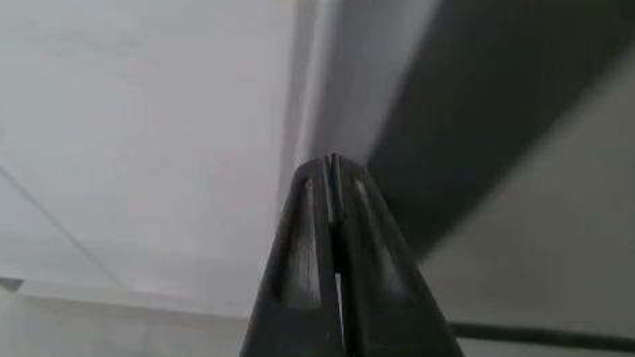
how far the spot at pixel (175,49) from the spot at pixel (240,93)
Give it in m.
0.067 m.
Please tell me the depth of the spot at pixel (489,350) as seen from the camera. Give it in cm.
102.9 cm.
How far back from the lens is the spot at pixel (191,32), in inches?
13.2 in.
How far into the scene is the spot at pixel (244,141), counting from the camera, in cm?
44.9 cm.
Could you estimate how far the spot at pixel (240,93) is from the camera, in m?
0.394 m.
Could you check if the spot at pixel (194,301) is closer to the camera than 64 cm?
Nope.
